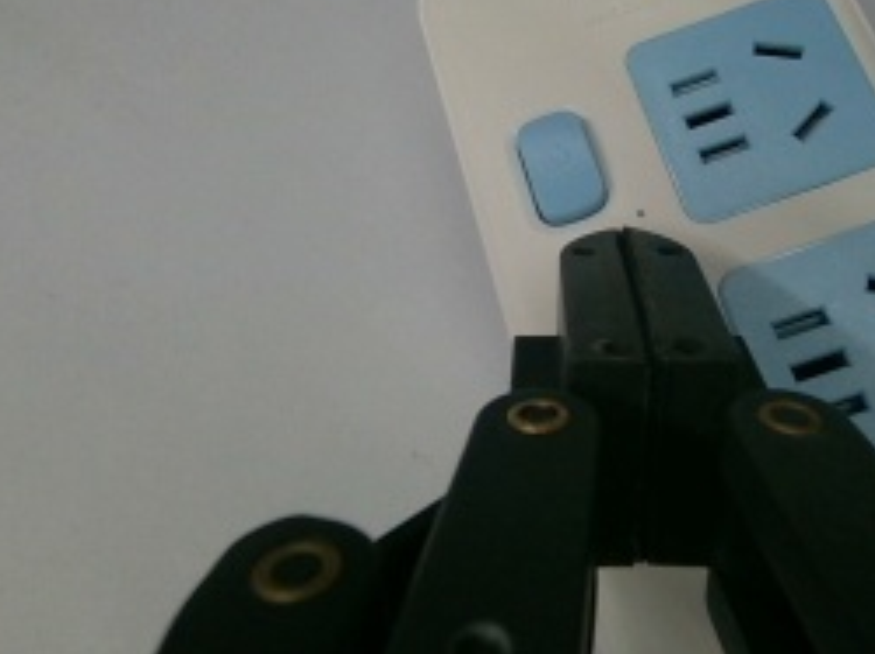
The estimated width of the small light-blue rocker switch is 1.2 centimetres.
The small light-blue rocker switch has a depth from the camera of 12.0 centimetres.
